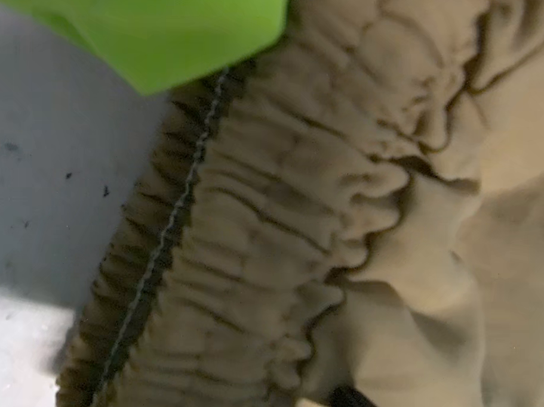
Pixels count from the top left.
The estimated depth of the point at 61,280 from the camera is 8.9 centimetres.
The estimated depth of the point at 110,358 from the camera is 9.3 centimetres.
The estimated depth of the point at 158,161 from the camera is 9.1 centimetres.
The estimated depth of the point at 92,334 from the camera is 9.2 centimetres.
The estimated depth of the point at 353,344 from the camera is 10.4 centimetres.
